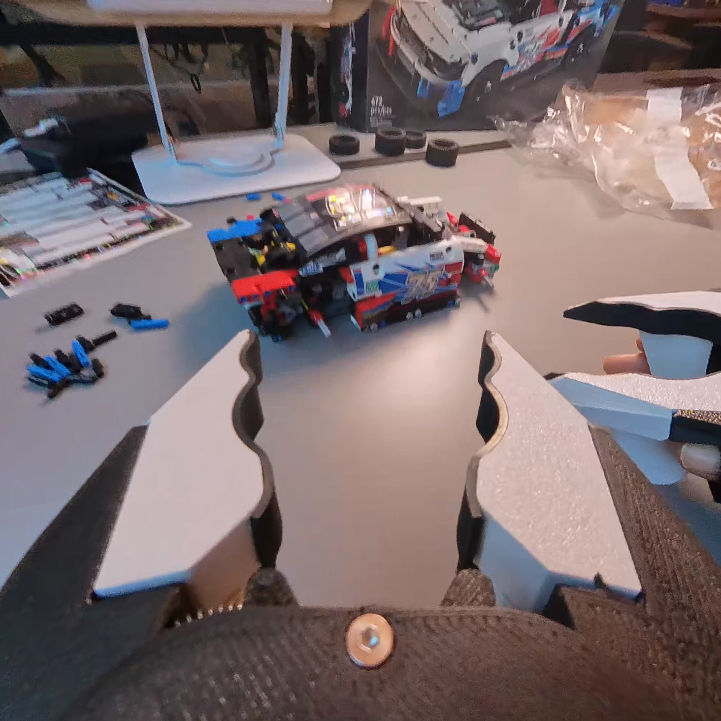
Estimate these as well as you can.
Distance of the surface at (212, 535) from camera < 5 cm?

No

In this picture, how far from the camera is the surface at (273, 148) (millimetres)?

536 mm

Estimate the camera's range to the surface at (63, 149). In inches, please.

17.9 in

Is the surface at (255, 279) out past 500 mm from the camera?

No

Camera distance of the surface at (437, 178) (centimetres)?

51.7 cm

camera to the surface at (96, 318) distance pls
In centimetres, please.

30.3 cm

